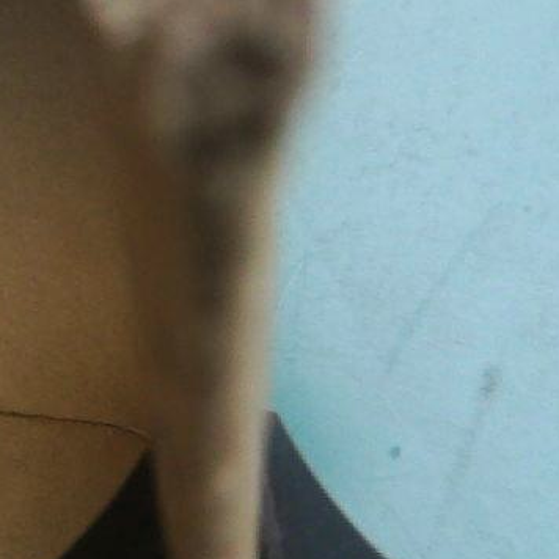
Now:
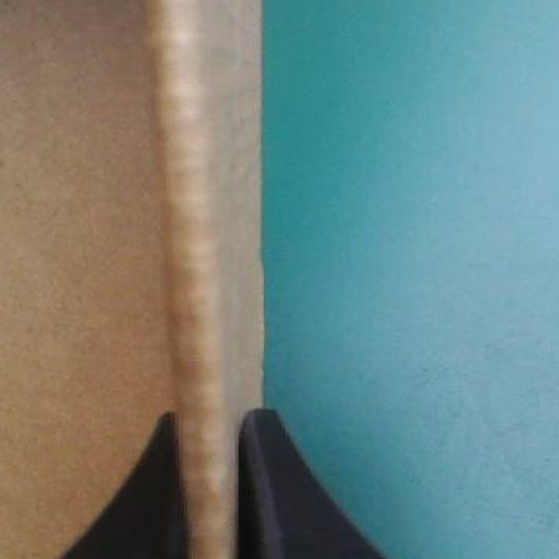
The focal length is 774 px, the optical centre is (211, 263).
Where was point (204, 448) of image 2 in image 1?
moved
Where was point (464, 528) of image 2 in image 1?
[277, 381]
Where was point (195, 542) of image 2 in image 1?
on the gripper
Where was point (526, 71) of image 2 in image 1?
out of view
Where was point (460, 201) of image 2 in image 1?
out of view
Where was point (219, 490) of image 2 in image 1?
moved
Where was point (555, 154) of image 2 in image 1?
out of view
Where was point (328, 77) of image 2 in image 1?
out of view
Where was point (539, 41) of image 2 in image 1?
out of view
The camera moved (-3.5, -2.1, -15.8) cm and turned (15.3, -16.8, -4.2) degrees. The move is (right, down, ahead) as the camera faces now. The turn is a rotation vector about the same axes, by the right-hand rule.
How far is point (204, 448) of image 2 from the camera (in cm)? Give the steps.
Same point in image 1: it moved, so can't triangulate
Depth: about 9.6 cm
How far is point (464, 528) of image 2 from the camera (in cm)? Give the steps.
Same point in image 1: (277, 381)
Lens distortion: small
With the camera's turn undone = (277, 381) rotated by (-15.3, 16.8, 4.2) degrees = (518, 641)
Disparity in y = 641 - 528 = 113 px
Pixels from centre = 641 - 263 = 378 px
Depth = (focal length * move down - pixels from centre * move ahead) / disparity = (774 * (-2.1) - 378 * (-15.8)) / 113 = (-1625.4 - (-5972.4)) / 113 = 4347 / 113 = 38.5 cm
